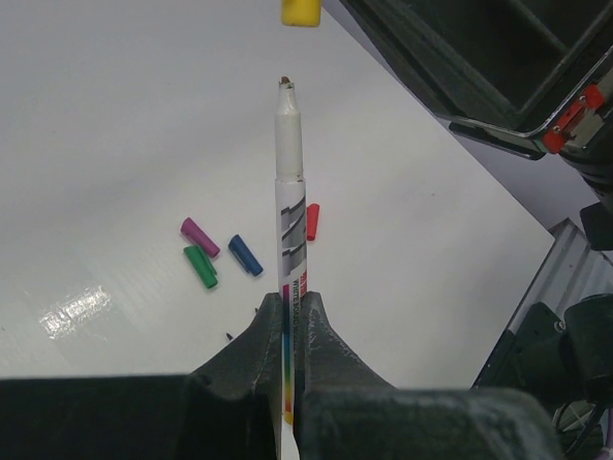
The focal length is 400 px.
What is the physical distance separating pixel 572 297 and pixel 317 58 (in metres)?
0.483

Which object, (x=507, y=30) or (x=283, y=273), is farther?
(x=283, y=273)

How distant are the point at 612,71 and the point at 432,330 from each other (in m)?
0.348

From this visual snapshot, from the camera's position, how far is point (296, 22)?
0.110 metres

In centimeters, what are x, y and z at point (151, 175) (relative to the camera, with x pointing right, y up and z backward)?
(-14.6, 5.2, -38.2)

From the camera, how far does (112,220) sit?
0.346m

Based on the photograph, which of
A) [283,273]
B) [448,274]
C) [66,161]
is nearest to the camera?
[283,273]

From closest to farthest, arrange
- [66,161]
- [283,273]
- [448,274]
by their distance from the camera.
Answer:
[283,273]
[66,161]
[448,274]

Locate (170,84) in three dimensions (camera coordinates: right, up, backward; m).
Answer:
(-0.151, 0.161, -0.449)

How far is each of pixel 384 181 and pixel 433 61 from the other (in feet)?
1.296

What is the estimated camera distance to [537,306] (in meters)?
0.478

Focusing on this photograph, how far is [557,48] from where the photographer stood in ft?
0.350

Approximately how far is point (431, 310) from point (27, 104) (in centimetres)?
44.1

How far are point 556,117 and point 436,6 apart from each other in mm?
44

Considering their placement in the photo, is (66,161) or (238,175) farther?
(238,175)

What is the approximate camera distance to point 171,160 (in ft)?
1.309

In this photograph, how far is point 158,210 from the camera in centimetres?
36.7

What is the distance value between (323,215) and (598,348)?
0.908 ft

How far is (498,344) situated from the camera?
0.439 meters

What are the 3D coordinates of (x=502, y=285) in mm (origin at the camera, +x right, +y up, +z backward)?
(244, -69, -489)

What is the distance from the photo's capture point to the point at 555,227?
2.027 feet

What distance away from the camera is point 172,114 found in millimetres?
429

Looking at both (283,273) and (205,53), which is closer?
(283,273)
